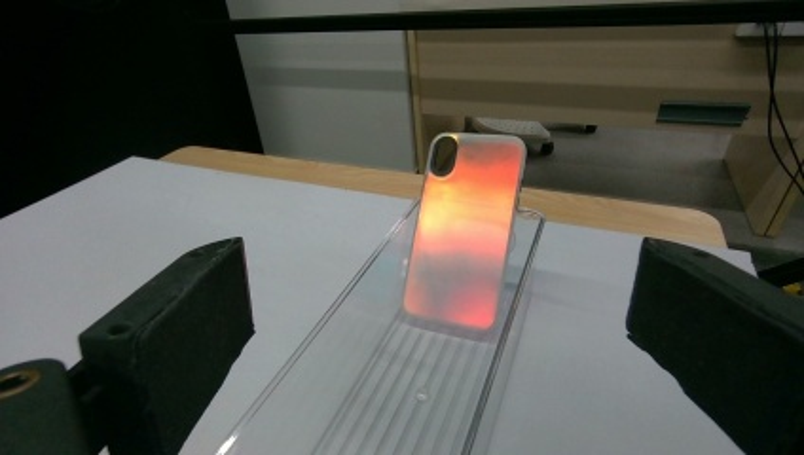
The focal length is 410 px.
How wide is the phone case where the fingers would close on it (inches)? A rough figure will do. Leave out the unit.
=> 3
How long is the phone case, measured along its longest visible side (inches)? A rough figure will do. Leave out the unit.
=> 6
What's the range from the camera to the phone case (inches)? A rough figure will do. Leave out the unit.
=> 12
